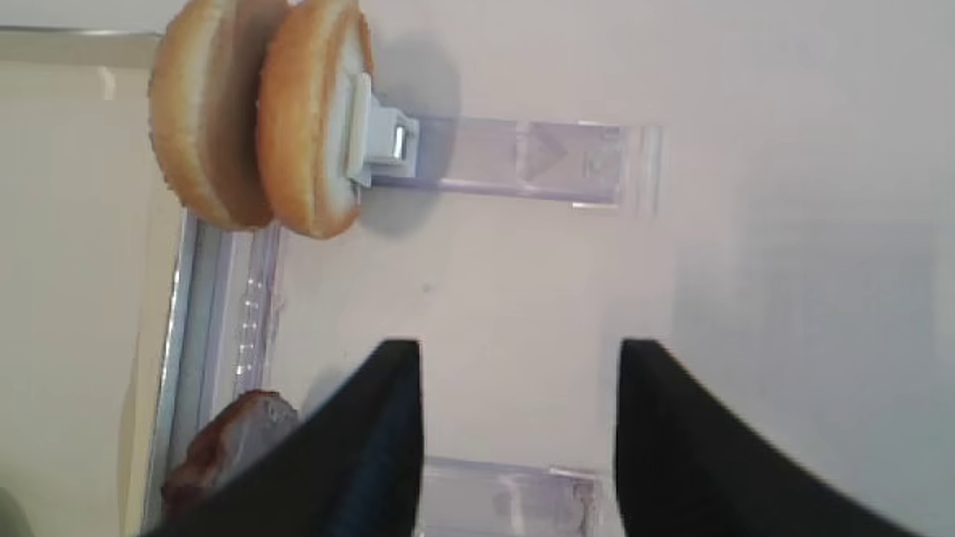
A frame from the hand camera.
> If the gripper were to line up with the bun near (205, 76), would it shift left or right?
left
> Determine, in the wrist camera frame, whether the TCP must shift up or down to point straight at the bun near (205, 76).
up
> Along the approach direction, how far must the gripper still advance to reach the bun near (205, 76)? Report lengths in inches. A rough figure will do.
6 inches
